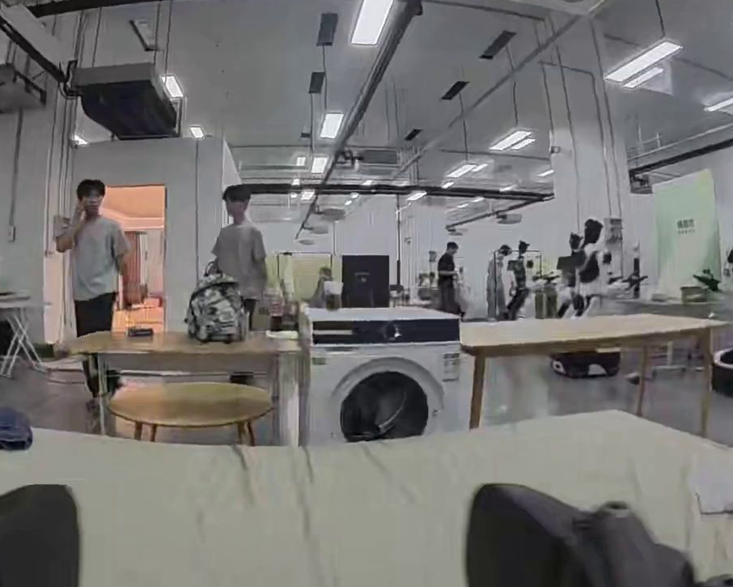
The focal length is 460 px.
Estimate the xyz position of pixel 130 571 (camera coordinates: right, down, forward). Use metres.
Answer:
(-0.319, 0.412, 0.529)

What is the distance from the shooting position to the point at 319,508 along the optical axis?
2.930 feet

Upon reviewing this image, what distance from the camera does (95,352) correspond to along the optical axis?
59.20 inches

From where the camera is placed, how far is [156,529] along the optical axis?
66.6 centimetres

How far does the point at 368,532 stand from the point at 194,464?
1.528 ft

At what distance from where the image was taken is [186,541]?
660 millimetres

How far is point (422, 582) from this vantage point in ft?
2.143

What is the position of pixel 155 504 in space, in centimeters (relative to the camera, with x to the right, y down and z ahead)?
(-38.3, 41.2, 75.6)

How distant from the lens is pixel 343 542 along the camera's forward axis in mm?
761

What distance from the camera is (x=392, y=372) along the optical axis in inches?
70.14

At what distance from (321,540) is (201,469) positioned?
0.386 m

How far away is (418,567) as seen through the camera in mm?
700

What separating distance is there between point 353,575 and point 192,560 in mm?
254

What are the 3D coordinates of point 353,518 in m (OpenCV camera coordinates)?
(-0.010, 0.452, 0.865)

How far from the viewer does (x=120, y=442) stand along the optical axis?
1043 millimetres
